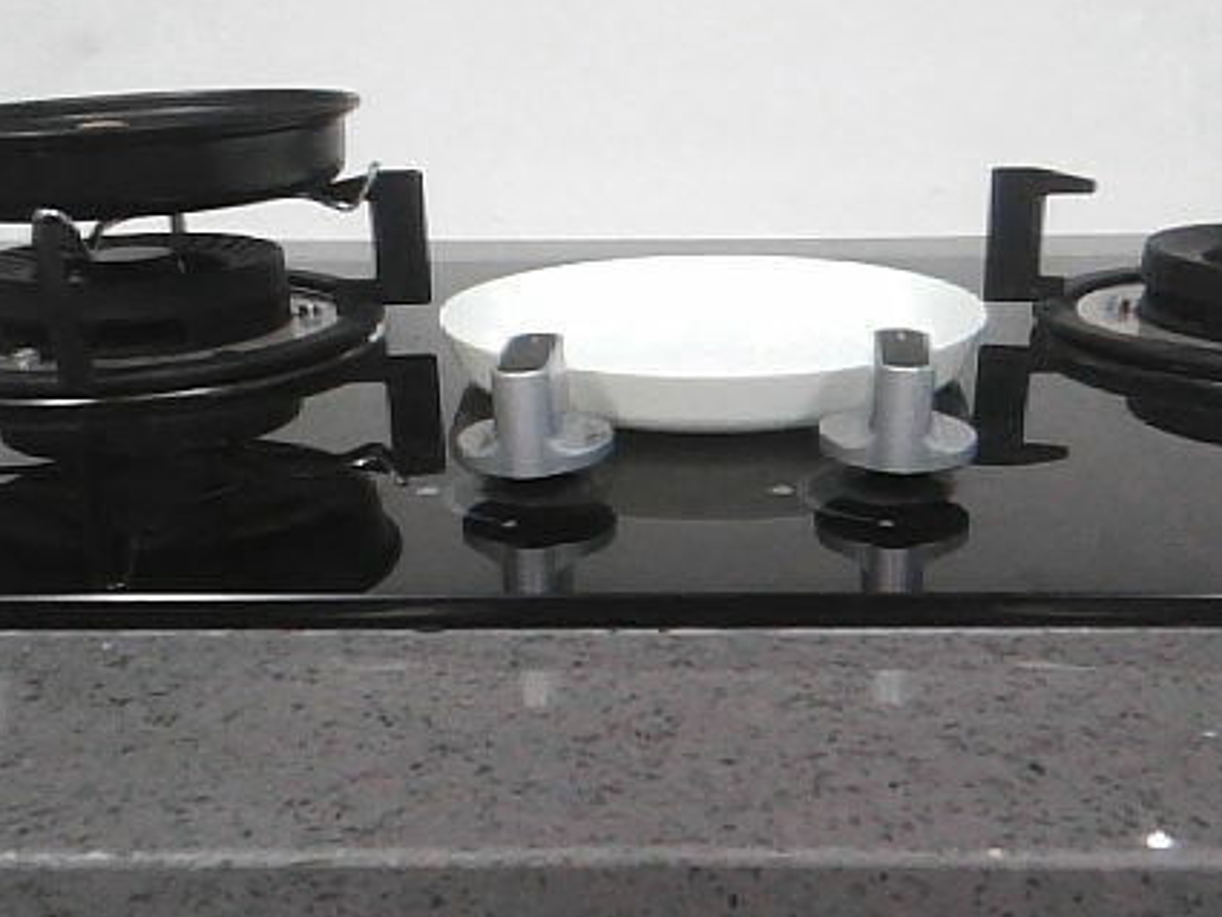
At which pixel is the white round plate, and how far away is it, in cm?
(708, 343), 27.1 cm
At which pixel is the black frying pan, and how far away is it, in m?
(260, 150), 0.461 m
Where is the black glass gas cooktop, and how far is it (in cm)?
(884, 510), 35.6 cm
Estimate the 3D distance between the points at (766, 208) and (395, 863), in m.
0.612
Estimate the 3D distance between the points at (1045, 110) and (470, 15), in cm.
31.1
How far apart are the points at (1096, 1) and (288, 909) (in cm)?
68.8
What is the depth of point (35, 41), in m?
0.758
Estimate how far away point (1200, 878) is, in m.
0.232
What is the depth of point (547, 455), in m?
0.353
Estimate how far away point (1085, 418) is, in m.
0.817
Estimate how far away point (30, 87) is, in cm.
76.7
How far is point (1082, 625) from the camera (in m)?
0.311
